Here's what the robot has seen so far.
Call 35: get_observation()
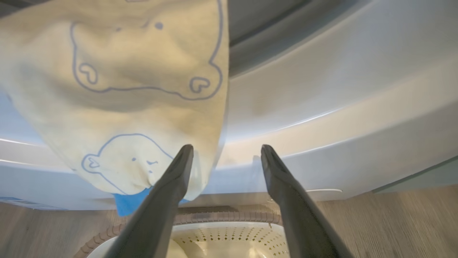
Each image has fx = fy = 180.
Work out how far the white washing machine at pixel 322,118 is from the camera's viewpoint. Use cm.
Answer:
11.5
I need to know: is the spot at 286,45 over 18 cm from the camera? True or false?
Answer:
false
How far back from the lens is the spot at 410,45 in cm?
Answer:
7.6
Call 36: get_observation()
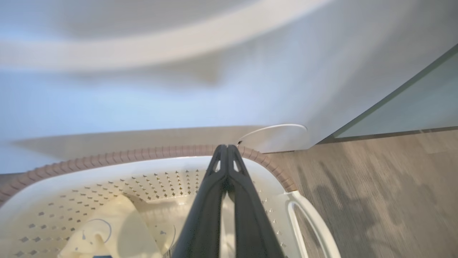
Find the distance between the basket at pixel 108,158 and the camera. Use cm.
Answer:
16.6
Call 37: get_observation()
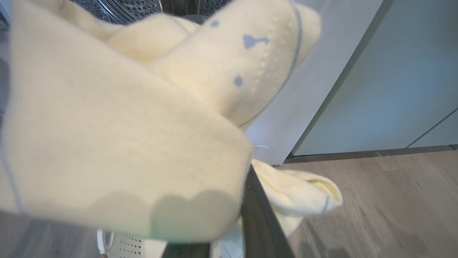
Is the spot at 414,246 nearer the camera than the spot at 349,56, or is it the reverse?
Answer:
spot at 349,56
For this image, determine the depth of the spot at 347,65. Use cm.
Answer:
28.2
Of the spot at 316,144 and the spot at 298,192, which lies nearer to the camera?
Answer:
spot at 298,192
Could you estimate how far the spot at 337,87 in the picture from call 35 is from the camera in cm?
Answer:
9.8
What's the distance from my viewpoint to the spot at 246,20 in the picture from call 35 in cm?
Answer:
7.6
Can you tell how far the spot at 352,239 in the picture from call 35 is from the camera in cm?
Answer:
31.7
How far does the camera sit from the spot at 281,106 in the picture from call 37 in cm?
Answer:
34.0
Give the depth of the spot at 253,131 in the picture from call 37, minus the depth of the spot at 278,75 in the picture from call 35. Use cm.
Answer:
29.6
